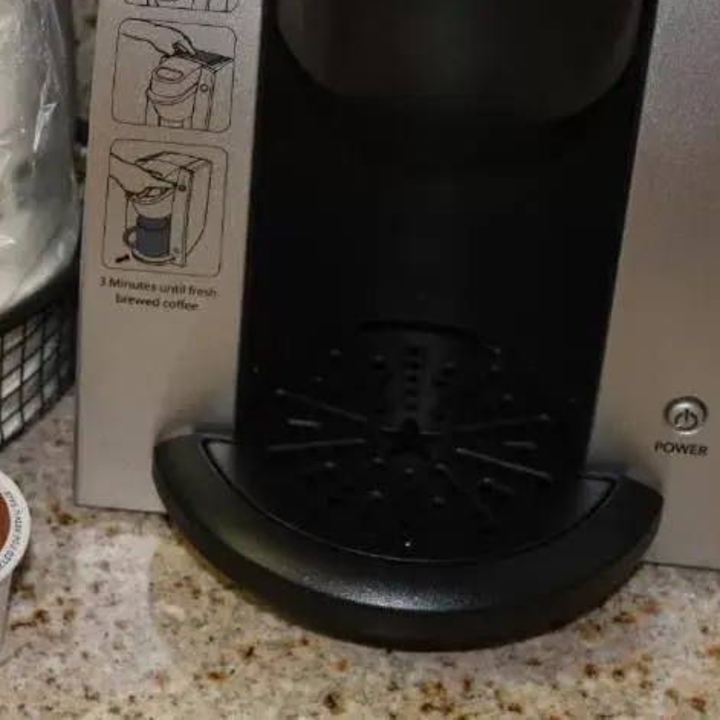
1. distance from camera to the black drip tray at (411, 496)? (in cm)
71.7 cm.
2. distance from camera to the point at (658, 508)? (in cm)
72.2 cm.
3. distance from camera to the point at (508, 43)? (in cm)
59.8 cm.
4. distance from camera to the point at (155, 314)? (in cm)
72.3 cm.
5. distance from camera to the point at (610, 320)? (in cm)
70.6 cm.
